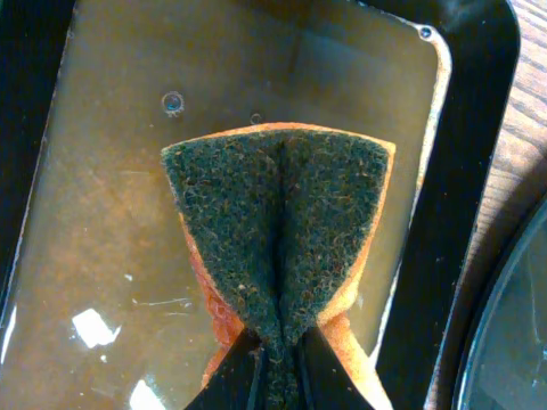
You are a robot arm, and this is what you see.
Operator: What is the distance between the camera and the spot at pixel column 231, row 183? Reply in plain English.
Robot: About 8.9 centimetres.
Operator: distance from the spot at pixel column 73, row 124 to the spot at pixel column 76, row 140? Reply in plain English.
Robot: It's about 0.6 centimetres.
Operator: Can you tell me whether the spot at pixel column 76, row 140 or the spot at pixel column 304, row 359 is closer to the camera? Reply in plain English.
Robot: The spot at pixel column 304, row 359 is closer.
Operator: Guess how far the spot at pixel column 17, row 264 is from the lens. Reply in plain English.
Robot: Somewhere near 15.0 centimetres.
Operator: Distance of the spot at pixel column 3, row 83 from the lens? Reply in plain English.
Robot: The camera is 11.9 centimetres from the spot at pixel column 3, row 83.
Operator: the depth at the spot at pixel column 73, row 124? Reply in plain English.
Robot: Approximately 15.1 centimetres.
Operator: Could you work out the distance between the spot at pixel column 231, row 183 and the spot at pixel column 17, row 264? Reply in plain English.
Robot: Just about 11.6 centimetres.
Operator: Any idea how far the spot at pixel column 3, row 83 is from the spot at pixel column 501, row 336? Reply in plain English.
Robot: 26.1 centimetres
